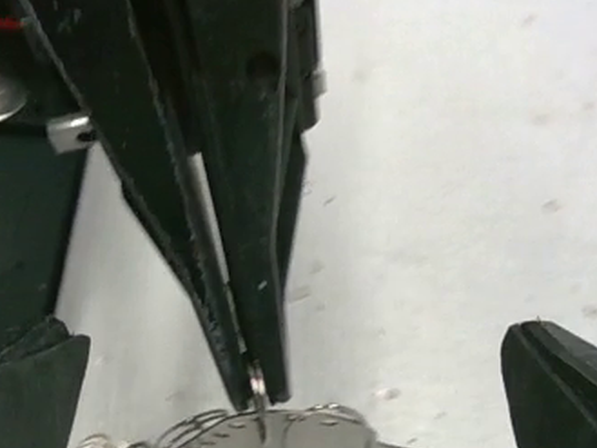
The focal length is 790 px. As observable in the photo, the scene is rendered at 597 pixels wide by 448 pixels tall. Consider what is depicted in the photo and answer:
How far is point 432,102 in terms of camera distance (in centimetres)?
44.1

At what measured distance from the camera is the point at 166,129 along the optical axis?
17.0 centimetres

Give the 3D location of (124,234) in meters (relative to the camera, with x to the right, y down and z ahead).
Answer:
(-0.083, 0.005, 0.378)

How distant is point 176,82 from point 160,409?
19.6 centimetres

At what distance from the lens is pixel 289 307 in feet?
1.200

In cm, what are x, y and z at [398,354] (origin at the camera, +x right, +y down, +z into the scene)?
(4.5, 5.9, 35.7)

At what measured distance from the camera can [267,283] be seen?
0.181m

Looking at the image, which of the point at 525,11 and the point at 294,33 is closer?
the point at 294,33

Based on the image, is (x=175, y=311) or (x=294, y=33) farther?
(x=175, y=311)

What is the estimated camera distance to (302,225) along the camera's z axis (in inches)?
15.35

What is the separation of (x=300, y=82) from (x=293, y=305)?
0.177m

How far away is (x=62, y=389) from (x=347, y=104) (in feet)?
1.023

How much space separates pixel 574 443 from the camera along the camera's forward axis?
0.377 ft

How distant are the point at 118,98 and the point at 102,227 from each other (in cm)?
22.3

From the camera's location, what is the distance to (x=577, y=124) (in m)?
0.442

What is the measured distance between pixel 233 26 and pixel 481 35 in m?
0.343

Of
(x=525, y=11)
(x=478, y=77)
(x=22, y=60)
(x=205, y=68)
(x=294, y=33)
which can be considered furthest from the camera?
(x=525, y=11)

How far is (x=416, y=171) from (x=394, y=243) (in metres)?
0.047

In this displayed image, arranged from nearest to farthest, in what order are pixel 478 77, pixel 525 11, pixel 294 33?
pixel 294 33 < pixel 478 77 < pixel 525 11

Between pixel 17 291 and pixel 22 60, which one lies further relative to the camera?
pixel 22 60

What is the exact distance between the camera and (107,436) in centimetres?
32.6

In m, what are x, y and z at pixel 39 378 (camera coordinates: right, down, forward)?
(-0.044, 0.026, 0.133)

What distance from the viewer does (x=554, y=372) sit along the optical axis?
0.124 meters
